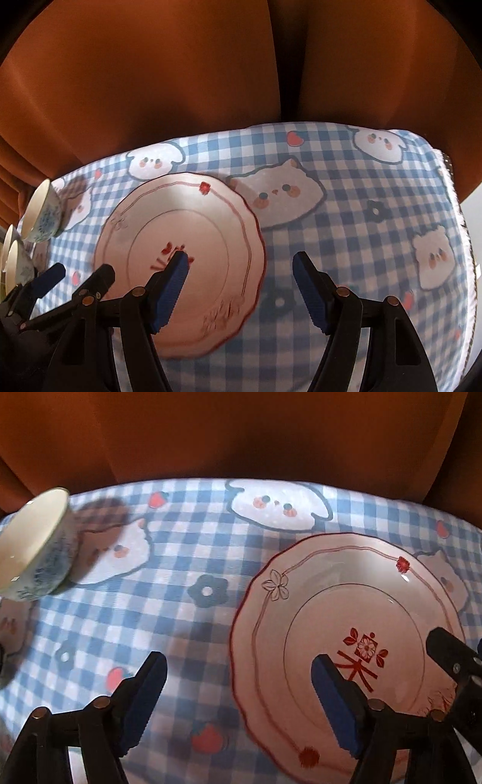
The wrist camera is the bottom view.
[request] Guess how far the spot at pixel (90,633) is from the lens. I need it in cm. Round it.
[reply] Looks like 17 cm.
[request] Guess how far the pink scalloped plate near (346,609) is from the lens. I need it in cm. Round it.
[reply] Looks like 16 cm.
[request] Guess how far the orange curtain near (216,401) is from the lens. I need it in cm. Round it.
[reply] Looks like 16 cm.
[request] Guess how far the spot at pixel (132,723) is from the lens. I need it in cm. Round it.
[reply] Looks like 7 cm.
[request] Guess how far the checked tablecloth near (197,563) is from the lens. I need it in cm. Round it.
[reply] Looks like 19 cm.
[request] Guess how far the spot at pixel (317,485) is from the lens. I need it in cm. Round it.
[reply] Looks like 22 cm.
